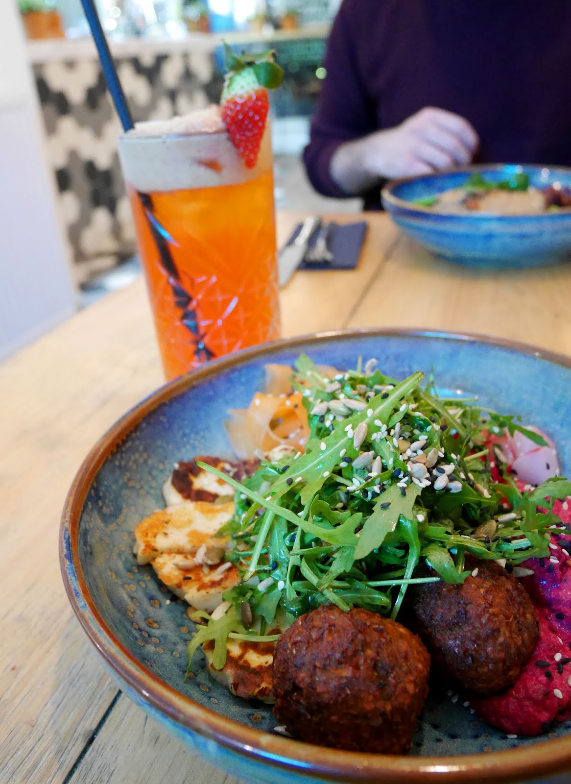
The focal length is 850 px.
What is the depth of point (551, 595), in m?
0.32
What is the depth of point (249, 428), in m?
0.40
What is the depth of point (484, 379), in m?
0.41
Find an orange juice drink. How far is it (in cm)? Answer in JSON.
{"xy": [203, 238], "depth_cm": 44.5}
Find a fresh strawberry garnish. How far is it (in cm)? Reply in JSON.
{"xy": [248, 100], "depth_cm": 40.5}
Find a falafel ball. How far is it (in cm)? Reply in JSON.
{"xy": [351, 680], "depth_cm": 27.7}
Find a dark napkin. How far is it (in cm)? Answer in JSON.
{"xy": [338, 245], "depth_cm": 68.5}
